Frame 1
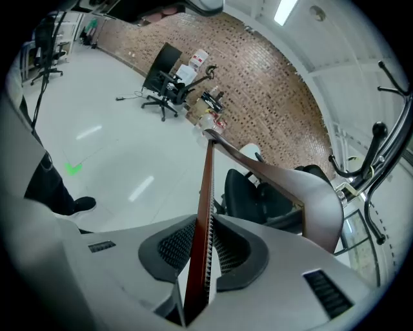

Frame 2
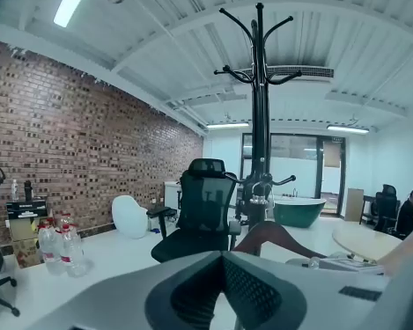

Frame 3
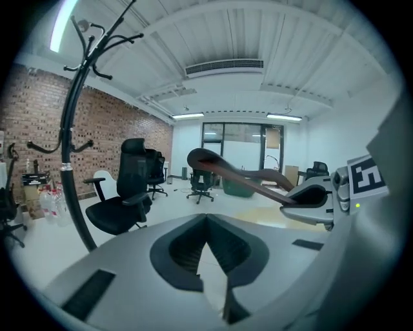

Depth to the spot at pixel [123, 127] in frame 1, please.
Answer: 164 cm
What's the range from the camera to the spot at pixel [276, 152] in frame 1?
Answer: 357 cm
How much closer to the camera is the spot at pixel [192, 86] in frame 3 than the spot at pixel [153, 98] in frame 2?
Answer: 153 cm
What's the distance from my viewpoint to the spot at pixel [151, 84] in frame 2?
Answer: 417 cm
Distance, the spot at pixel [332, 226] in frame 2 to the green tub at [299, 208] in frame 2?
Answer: 191 cm
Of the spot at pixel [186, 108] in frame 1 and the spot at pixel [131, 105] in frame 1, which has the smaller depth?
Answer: the spot at pixel [131, 105] in frame 1
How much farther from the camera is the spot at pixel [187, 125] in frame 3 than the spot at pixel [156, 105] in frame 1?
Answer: 426 cm
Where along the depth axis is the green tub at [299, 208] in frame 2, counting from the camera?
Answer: 386 cm
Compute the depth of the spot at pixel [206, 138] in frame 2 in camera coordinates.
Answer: 800 cm
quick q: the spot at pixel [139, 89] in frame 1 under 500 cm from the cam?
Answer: yes
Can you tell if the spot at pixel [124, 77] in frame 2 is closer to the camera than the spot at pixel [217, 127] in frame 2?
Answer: yes
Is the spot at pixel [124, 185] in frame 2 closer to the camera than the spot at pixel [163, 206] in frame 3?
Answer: no
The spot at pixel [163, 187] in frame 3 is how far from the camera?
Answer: 481 cm
